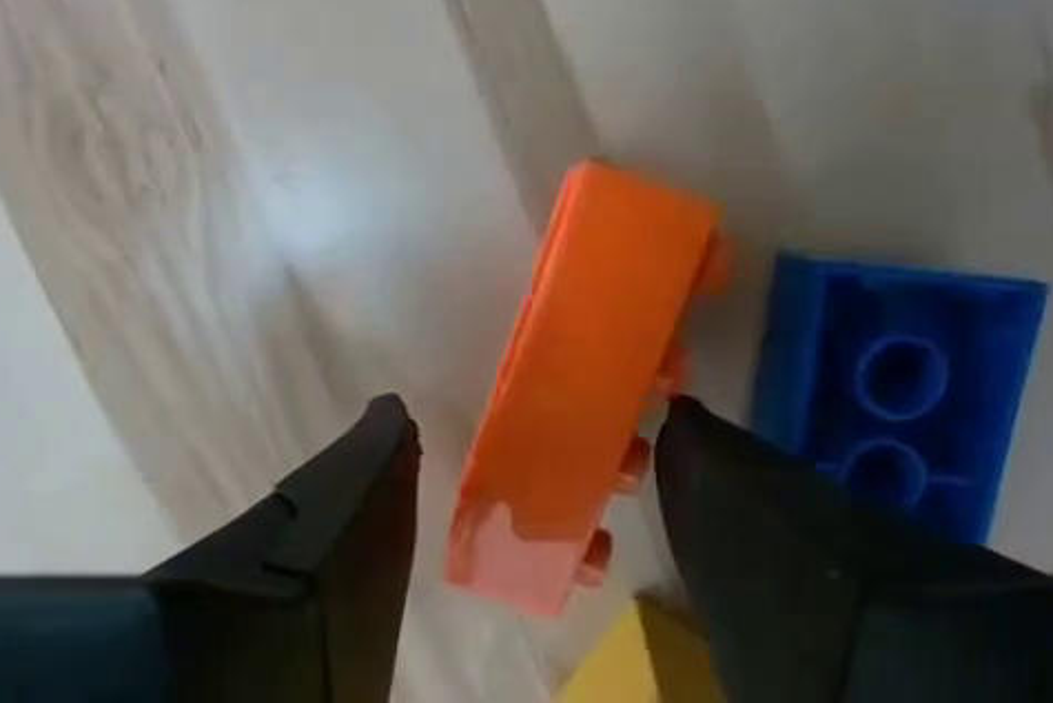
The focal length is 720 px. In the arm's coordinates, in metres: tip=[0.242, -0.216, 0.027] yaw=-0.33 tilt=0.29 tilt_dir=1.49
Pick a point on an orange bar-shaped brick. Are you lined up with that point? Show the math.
Orange bar-shaped brick: at (584, 382)
Where the gripper would land: (534, 435)
Gap right in the image ~ 0.006 m
Gap up in the image ~ 0.010 m
Image right, in the arm's axes = (cos(yaw), sin(yaw)) = (cos(-0.33), sin(-0.33)) = (0.946, -0.324)
Image up, in the arm's axes = (-sin(yaw), cos(yaw)) = (0.324, 0.946)
Move = gap right * image right + gap up * image up = 0.006 * (0.946, -0.324) + 0.010 * (0.324, 0.946) = (0.009, 0.008) m
Target = tip + move = (0.242, -0.216) + (0.009, 0.008) = (0.251, -0.208) m
Length of the move = sqrt(0.009**2 + 0.008**2) = 0.012 m
Lined up (within 0.02 m)? 0.012 < 0.02, so yes
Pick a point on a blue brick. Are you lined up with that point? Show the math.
Blue brick: at (894, 382)
Where the gripper would land: (534, 435)
Gap right in the image ~ 0.053 m
Gap up in the image ~ 0.010 m
Image right, in the arm's axes = (cos(yaw), sin(yaw)) = (cos(-0.33), sin(-0.33)) = (0.946, -0.324)
Image up, in the arm's axes = (-sin(yaw), cos(yaw)) = (0.324, 0.946)
Move = gap right * image right + gap up * image up = 0.053 * (0.946, -0.324) + 0.010 * (0.324, 0.946) = (0.053, -0.008) m
Target = tip + move = (0.242, -0.216) + (0.053, -0.008) = (0.295, -0.224) m
Length of the move = sqrt(0.053**2 + (-0.008)**2) = 0.054 m
Lined up (within 0.02 m)? 0.054 >= 0.02, so no
